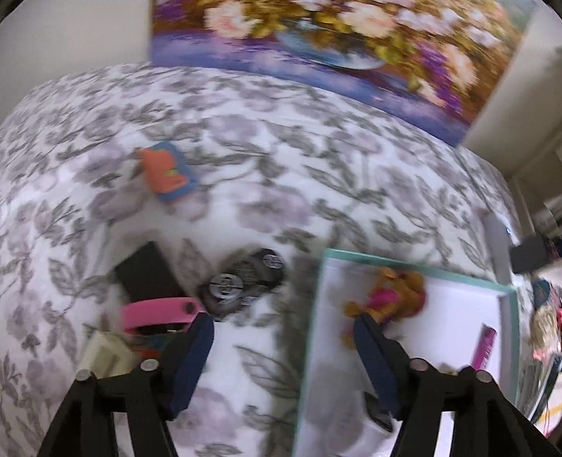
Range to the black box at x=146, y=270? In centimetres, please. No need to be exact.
I'd say 15 cm.
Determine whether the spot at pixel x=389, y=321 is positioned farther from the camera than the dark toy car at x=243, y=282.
yes
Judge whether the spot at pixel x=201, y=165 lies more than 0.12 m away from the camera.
yes
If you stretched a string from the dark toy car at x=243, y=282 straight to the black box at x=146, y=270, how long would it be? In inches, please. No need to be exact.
approx 3 in
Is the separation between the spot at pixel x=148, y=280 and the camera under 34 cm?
yes
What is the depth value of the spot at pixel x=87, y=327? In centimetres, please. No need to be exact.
It's about 15 cm away.
